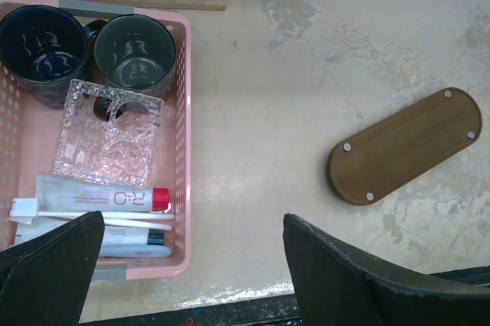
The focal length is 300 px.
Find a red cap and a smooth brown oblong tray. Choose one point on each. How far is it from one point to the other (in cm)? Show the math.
Red cap: at (161, 195), depth ≈ 36.6 cm
Smooth brown oblong tray: at (407, 143), depth ≈ 46.1 cm
Offset across the image ≈ 37.2 cm
Depth offset = 46.1 - 36.6 = 9.5 cm
Straight-line distance = √(offset across the image² + depth offset²) = √(37.2² + 9.5²) = 38.4 cm
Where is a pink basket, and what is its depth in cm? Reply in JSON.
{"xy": [19, 127], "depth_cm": 36.7}
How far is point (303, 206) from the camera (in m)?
0.440
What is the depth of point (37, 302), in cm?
9.0
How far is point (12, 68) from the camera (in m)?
0.314
